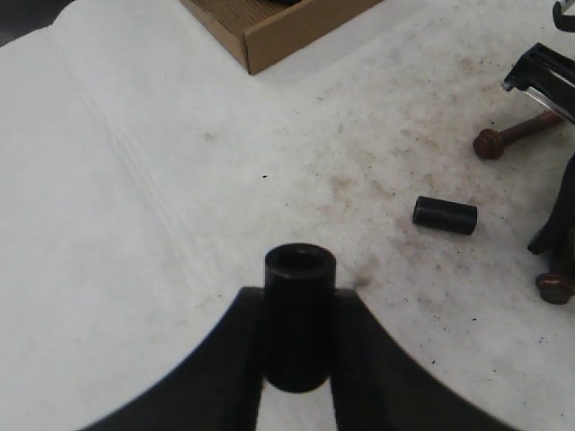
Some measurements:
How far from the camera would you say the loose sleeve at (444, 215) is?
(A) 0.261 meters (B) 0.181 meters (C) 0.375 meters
(A)
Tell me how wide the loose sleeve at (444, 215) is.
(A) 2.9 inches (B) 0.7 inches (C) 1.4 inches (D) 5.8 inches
(B)
